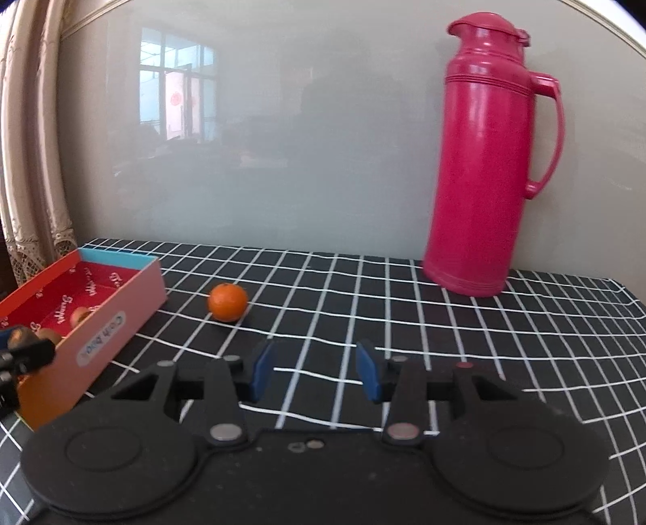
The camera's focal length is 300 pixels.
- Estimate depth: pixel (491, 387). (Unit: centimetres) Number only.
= 7.3
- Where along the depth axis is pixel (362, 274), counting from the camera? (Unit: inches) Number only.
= 16.5
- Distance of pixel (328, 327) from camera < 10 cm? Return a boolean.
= False
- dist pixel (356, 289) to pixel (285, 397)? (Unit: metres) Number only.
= 0.189
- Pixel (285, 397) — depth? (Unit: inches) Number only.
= 9.1
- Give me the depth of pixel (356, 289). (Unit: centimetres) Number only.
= 38.3
